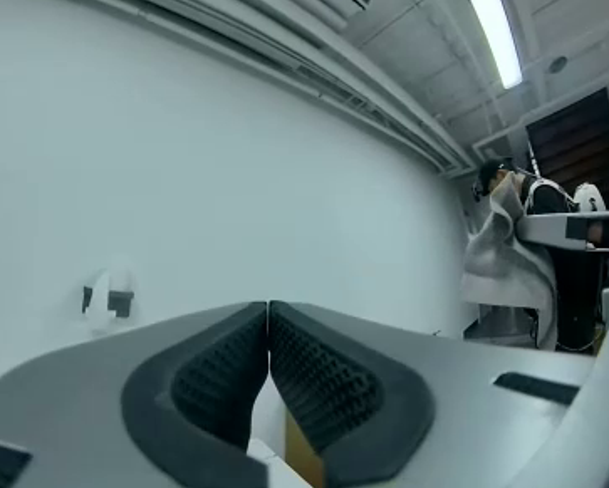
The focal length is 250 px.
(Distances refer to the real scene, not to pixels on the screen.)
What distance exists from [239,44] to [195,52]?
331 millimetres

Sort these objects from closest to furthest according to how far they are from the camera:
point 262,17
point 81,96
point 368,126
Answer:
point 81,96, point 262,17, point 368,126

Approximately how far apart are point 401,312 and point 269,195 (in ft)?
5.111

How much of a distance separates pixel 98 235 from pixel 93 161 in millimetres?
316

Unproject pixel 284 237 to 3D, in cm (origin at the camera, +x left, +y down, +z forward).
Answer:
(11.1, -3.6, 143.2)

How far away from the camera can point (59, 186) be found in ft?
2.307

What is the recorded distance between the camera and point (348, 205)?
1902 millimetres

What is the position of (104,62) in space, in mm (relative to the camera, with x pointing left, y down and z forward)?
(978, -845, 796)

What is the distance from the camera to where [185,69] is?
110.5 cm

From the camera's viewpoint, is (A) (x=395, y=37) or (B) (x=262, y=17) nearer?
(B) (x=262, y=17)

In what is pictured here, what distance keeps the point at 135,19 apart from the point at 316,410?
1.818 meters

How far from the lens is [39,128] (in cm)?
62.6

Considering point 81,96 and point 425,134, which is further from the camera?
point 425,134

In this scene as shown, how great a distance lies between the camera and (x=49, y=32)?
0.572 meters

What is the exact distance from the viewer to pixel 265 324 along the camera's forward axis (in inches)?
4.45

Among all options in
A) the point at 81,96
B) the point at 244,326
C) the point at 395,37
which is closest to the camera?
the point at 244,326

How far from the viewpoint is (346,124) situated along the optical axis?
2108mm

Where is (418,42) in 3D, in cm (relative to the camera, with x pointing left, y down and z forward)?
(-108.6, -169.0, 172.1)

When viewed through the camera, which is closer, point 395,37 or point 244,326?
point 244,326

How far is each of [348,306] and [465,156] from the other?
3051mm

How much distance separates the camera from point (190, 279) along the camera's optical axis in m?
1.051

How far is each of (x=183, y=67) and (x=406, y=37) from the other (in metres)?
1.872

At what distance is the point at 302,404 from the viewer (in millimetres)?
101
